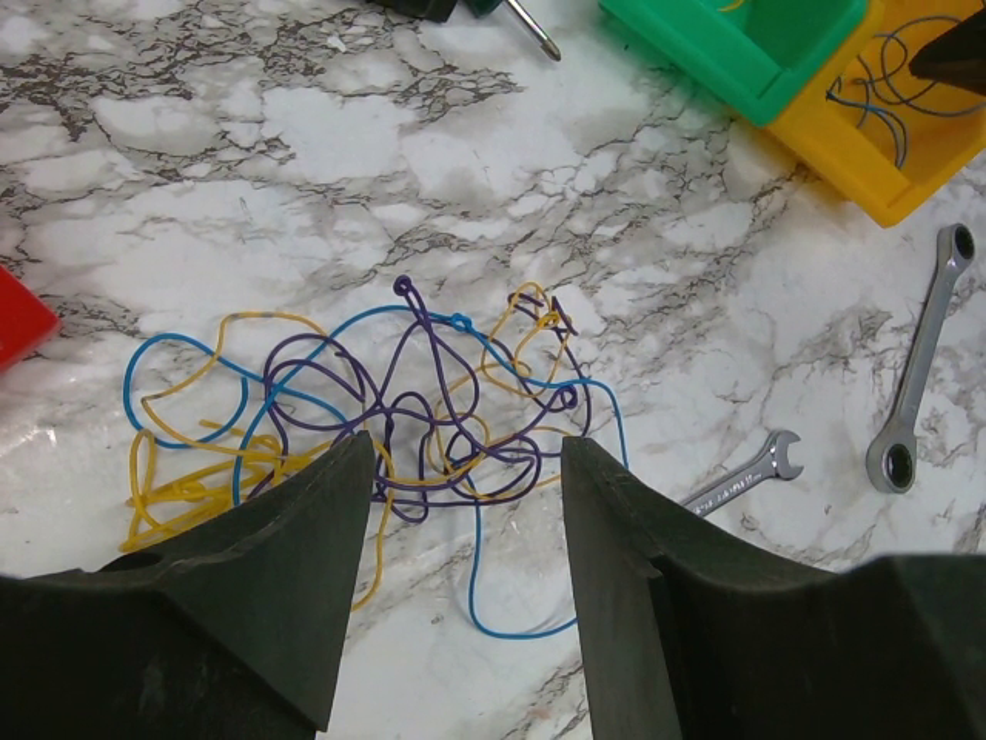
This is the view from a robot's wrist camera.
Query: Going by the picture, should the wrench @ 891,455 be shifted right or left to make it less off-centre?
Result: Left
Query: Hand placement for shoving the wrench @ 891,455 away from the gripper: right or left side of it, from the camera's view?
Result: Left
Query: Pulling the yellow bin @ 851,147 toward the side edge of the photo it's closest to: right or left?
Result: Right
